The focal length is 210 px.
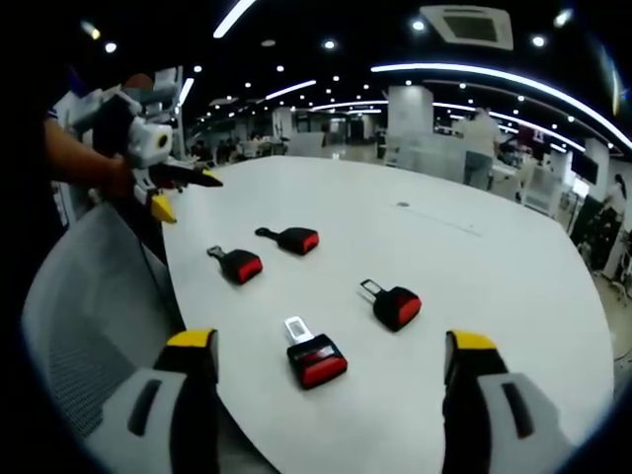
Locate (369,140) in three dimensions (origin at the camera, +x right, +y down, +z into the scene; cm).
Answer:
(136.6, -295.5, 543.9)

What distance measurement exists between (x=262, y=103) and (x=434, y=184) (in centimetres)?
637.1

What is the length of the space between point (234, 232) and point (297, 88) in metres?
5.985

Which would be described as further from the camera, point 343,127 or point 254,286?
point 343,127

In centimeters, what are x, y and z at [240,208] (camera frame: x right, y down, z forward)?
(-25.4, -10.4, 60.4)

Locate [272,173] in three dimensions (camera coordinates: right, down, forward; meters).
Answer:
(-0.278, -0.380, 1.079)

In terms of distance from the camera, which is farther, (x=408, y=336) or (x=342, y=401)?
(x=408, y=336)

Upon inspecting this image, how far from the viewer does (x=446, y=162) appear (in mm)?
1017

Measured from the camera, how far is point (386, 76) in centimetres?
371.0

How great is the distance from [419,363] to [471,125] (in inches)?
105.95

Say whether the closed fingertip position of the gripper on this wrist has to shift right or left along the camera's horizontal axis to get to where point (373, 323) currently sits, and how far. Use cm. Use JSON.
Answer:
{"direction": "right", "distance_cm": 5.8}

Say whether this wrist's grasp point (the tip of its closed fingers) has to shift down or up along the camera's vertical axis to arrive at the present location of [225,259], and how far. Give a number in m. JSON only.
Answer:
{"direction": "up", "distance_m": 0.034}

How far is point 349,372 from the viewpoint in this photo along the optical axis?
0.593ft

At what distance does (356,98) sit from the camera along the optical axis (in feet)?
16.407

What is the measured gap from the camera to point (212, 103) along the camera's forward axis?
4471mm

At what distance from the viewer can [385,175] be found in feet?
3.200

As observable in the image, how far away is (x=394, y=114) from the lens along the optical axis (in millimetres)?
4244

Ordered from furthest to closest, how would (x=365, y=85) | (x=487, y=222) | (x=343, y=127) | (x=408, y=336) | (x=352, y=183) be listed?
(x=343, y=127) → (x=365, y=85) → (x=352, y=183) → (x=487, y=222) → (x=408, y=336)

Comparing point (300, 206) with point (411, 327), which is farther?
point (300, 206)

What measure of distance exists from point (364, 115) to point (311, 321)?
250.12 inches

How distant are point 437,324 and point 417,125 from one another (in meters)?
5.246

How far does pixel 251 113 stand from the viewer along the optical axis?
5.275 m

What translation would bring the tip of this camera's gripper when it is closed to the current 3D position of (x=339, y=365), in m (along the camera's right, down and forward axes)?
(0.011, 0.053, 0.045)

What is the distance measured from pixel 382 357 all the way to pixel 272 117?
6.807 metres

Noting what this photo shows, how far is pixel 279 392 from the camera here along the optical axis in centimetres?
16.1

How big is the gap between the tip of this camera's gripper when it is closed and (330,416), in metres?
0.096

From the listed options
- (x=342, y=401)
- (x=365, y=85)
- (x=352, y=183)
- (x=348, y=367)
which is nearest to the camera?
(x=342, y=401)
